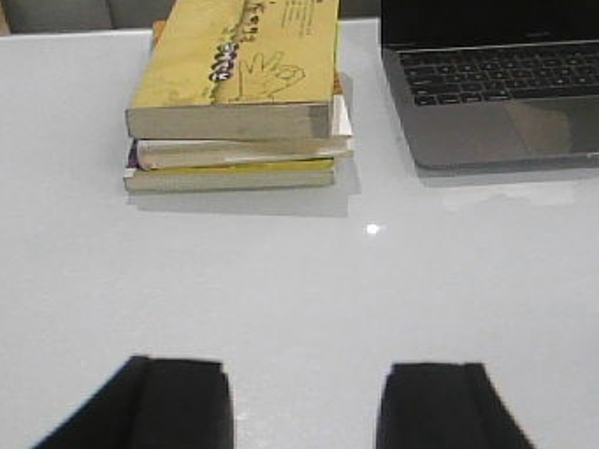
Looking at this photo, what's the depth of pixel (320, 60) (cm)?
Roughly 64.0 centimetres.
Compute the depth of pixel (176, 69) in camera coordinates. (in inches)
Somewhere near 25.4 inches.
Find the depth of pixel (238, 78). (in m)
Its depth is about 0.627 metres.
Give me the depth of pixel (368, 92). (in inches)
About 29.3 inches from the camera.
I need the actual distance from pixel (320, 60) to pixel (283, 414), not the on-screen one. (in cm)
Close to 29.1 centimetres.
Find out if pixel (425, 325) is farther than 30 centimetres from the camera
Yes.
